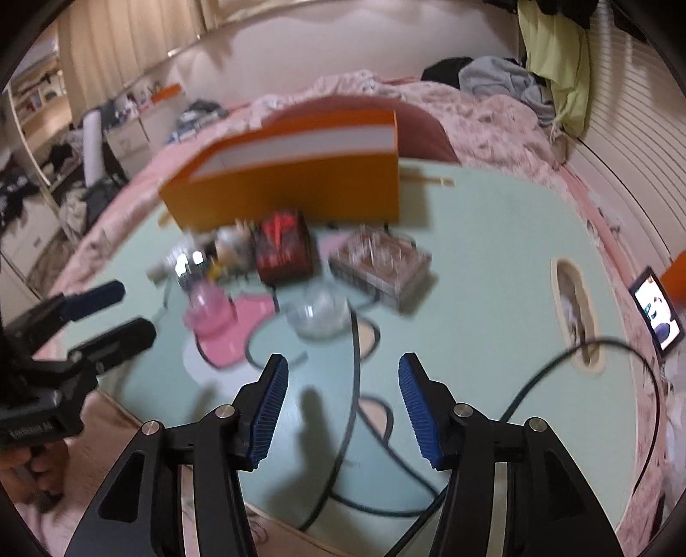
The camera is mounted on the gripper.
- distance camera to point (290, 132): 0.271 m.
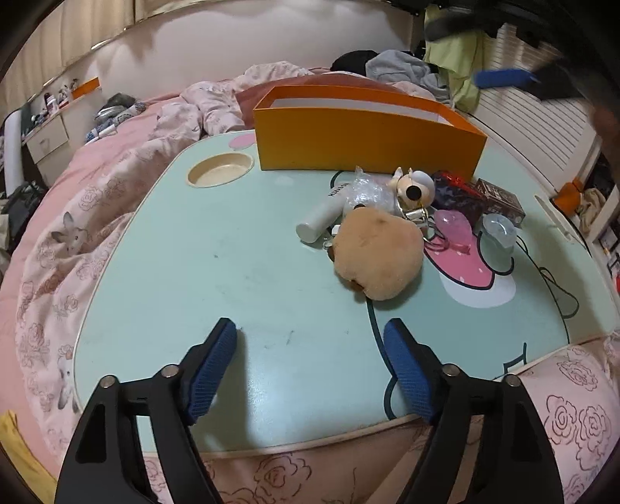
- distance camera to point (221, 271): 0.147 m.
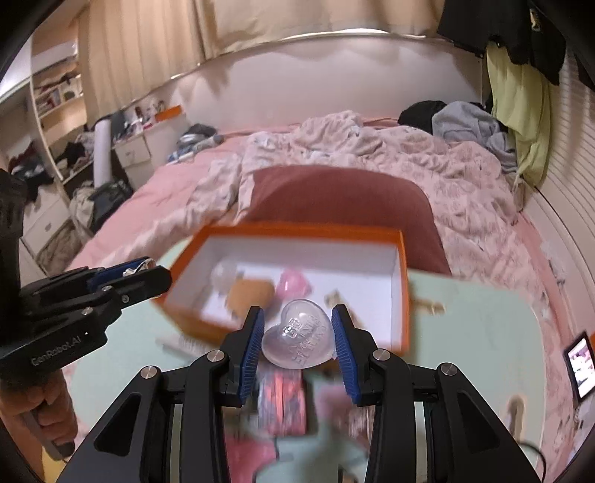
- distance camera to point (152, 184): 1.006 m.
